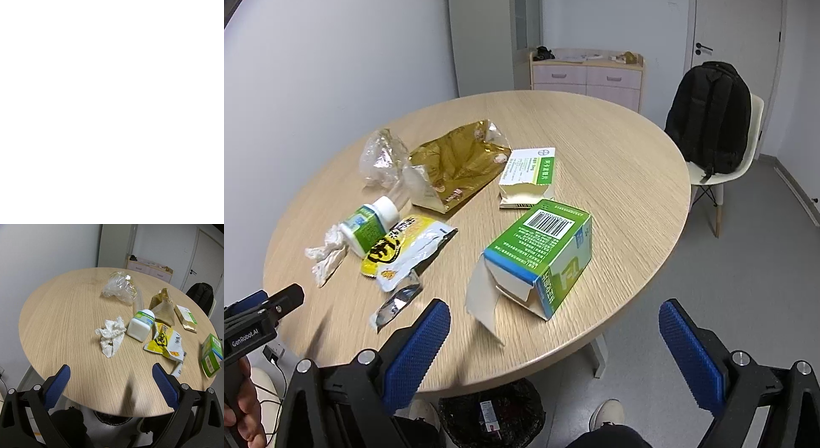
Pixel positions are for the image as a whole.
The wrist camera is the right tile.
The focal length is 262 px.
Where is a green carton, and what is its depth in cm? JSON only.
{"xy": [547, 260], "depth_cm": 16.6}
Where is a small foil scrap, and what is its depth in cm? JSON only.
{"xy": [396, 304], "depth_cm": 18.4}
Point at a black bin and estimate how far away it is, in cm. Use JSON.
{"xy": [492, 416], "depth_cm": 63.7}
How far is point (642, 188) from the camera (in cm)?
30.8
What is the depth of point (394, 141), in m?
0.317
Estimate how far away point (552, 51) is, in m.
1.677
